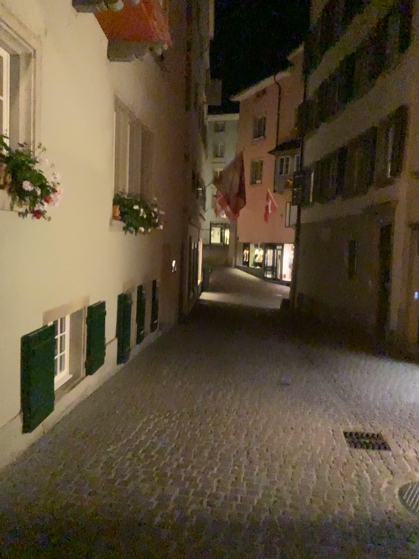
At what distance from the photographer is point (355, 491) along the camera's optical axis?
354 cm

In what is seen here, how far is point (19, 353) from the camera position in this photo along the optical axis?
372cm

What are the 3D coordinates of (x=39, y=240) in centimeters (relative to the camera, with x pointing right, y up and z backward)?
(-146, 29, -404)

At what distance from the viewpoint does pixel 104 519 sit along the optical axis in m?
2.93

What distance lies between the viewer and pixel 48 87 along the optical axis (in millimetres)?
4020

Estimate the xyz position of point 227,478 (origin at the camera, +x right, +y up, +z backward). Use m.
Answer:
(0.14, -1.57, -3.59)

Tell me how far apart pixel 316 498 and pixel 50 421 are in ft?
8.31

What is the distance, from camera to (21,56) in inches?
150

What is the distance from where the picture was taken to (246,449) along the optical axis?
417 cm

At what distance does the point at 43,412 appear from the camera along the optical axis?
13.9 feet

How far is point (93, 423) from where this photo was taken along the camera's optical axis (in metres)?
4.56

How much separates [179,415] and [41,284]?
2.01 m

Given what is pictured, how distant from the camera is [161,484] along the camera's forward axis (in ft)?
11.2

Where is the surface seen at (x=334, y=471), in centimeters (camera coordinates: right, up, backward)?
(103, -163, -385)

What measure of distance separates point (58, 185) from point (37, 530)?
9.70 feet

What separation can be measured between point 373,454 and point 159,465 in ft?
6.48
